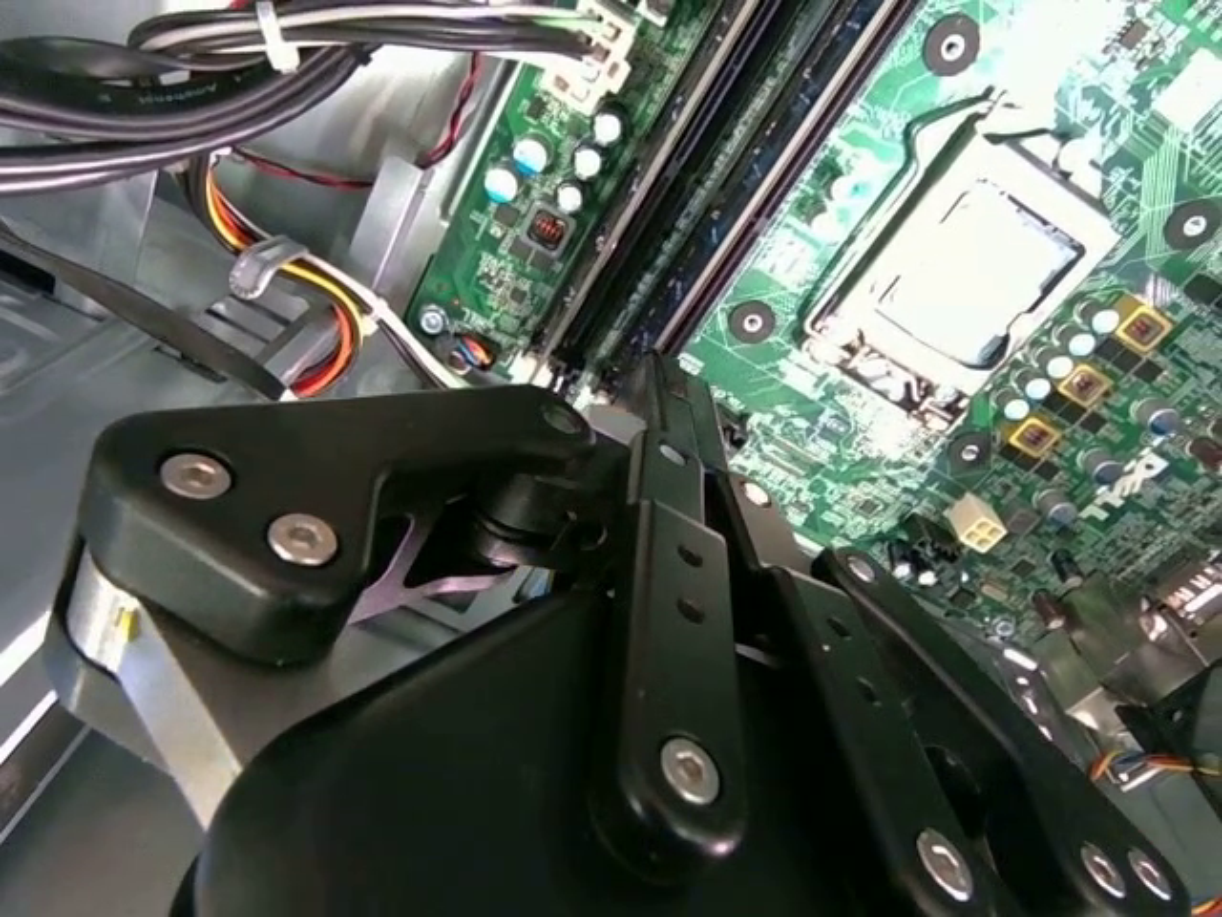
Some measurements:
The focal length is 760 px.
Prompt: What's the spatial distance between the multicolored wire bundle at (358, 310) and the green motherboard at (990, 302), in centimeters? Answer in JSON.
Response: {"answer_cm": 15.8}

